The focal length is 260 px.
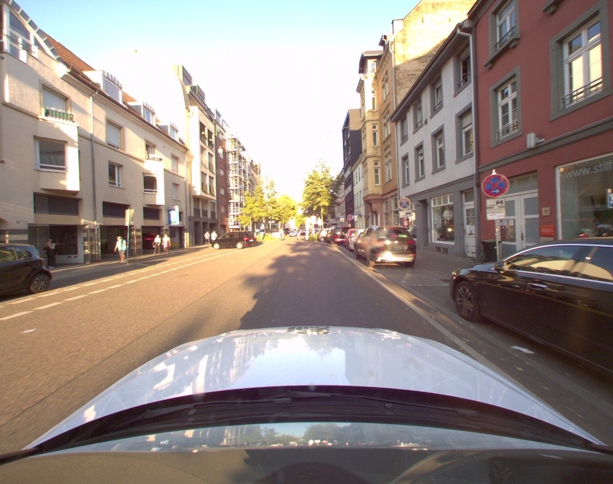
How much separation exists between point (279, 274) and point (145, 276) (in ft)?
18.4

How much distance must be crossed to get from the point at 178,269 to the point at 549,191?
1372cm

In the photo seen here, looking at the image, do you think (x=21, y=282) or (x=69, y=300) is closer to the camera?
(x=69, y=300)

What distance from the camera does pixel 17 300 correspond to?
286 inches

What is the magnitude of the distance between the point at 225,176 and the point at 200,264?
99.9ft

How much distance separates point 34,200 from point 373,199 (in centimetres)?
2280

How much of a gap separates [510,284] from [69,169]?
60.2 feet

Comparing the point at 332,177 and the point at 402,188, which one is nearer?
the point at 402,188

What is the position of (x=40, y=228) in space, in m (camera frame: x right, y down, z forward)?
(-14.26, -0.74, 13.77)

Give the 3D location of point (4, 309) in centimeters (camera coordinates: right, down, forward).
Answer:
(-719, 157, 623)

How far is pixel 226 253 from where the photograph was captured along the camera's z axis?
19634 millimetres

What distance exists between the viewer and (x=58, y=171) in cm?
1529

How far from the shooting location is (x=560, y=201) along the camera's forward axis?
284 inches

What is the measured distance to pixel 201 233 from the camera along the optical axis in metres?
31.2

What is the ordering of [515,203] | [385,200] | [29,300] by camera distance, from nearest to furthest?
[29,300], [515,203], [385,200]

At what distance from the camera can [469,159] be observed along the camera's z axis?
1096 cm

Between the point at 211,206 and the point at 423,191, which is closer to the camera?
the point at 423,191

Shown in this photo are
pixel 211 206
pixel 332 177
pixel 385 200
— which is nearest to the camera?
pixel 385 200

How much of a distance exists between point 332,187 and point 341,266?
25062 millimetres

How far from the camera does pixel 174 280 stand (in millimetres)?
8921

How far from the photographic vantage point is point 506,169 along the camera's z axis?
890 cm

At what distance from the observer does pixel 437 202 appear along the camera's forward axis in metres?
14.1

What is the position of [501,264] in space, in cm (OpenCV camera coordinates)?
(273, 31, 366)
